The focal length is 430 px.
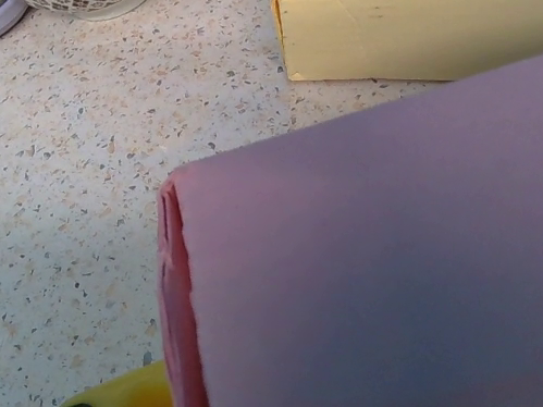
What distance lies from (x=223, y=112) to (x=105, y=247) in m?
0.074

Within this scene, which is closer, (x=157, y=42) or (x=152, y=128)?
(x=152, y=128)

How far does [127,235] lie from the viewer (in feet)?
0.533

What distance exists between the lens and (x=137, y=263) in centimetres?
15.7

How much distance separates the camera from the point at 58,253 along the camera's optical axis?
16.3 cm

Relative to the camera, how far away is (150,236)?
161 millimetres

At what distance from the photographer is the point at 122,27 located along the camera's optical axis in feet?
0.702

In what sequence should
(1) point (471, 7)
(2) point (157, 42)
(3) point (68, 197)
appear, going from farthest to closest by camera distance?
(2) point (157, 42)
(3) point (68, 197)
(1) point (471, 7)

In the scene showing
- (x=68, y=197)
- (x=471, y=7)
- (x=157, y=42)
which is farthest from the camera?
(x=157, y=42)

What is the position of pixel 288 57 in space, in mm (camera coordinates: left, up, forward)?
(-7, 59, 171)

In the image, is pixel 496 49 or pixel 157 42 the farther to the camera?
pixel 157 42

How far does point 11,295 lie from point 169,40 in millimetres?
135

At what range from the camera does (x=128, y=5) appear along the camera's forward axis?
214mm

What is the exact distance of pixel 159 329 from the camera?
144 millimetres

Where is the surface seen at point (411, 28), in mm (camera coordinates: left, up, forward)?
(-49, 62, 153)

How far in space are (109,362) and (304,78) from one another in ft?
0.439

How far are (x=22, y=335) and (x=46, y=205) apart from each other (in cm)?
5.4

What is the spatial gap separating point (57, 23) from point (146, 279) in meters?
0.161

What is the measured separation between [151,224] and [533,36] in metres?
0.151

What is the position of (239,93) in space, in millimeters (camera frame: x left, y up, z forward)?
(14, 48, 185)

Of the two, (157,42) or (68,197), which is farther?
(157,42)

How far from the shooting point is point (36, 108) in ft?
0.651

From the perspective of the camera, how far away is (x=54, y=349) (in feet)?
0.480
